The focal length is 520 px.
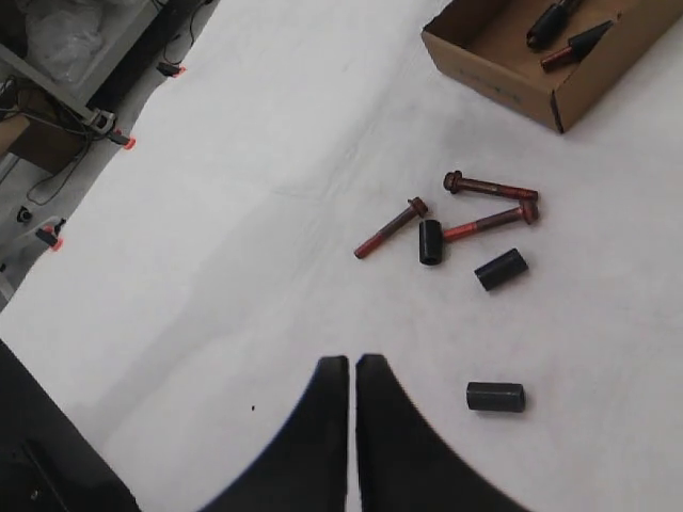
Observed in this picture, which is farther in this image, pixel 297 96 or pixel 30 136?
pixel 30 136

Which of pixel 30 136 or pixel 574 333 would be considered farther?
pixel 30 136

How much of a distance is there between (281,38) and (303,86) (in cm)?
10.8

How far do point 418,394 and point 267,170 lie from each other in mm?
290

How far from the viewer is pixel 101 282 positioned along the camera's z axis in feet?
2.013

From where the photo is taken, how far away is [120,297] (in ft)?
1.921

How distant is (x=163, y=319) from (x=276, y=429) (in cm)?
18.8

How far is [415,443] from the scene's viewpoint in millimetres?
82

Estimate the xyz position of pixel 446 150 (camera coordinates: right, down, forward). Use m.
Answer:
(0.086, -0.071, 0.451)

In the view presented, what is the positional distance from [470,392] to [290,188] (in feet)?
0.890

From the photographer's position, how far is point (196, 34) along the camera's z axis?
7.823 feet

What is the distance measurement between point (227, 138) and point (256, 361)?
0.924ft

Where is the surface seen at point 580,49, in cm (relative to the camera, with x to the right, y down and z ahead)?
(18.3, -14.4, 41.7)

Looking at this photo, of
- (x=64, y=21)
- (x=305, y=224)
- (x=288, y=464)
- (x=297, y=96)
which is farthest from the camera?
(x=64, y=21)

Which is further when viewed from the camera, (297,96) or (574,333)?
(297,96)

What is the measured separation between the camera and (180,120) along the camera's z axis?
0.690m

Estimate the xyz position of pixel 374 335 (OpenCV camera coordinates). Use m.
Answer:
(0.022, 0.079, 0.410)

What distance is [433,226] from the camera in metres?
0.409

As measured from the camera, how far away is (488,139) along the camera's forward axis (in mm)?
435

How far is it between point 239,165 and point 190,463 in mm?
301

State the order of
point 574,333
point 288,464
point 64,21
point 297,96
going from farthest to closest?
point 64,21
point 297,96
point 574,333
point 288,464

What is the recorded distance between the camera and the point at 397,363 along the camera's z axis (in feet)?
1.282

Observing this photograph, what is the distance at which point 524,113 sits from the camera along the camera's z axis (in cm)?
42.4
